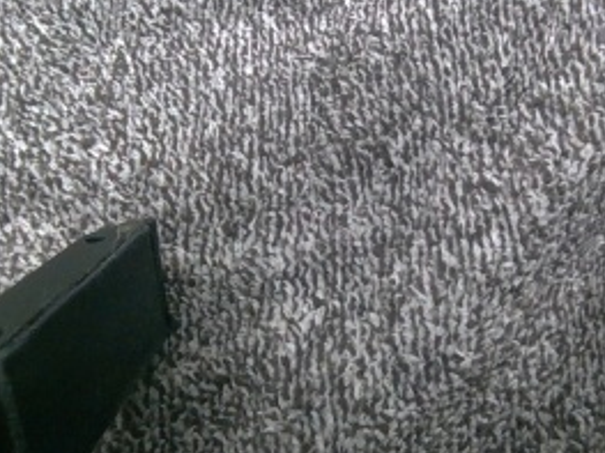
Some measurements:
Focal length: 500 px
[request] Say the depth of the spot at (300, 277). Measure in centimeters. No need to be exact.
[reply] Depth: 10 cm.
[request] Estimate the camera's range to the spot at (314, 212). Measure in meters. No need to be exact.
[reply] Roughly 0.10 m from the viewpoint.
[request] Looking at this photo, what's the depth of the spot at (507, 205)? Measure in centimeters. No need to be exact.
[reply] Estimated at 10 cm.
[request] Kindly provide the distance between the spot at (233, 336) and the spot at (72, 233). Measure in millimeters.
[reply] I'd say 39 mm.
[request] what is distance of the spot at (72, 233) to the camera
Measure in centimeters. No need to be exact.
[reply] 11 cm, roughly.
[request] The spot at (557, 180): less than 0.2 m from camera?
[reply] yes
